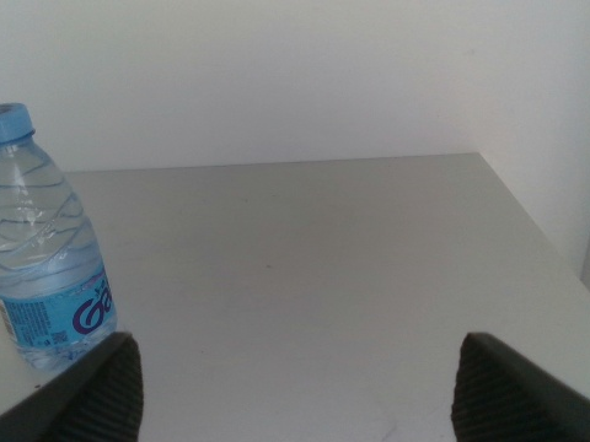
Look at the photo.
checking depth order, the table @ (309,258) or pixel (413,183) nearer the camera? The table @ (309,258).
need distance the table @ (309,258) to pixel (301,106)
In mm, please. 219 mm.
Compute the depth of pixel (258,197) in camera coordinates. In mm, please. 570 mm.
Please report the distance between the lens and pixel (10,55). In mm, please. 575 mm.
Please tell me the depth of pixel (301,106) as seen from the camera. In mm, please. 617 mm.
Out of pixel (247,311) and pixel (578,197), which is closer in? Pixel (247,311).
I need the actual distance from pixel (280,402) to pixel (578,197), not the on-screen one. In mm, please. 521 mm.
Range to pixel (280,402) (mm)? 329 mm.
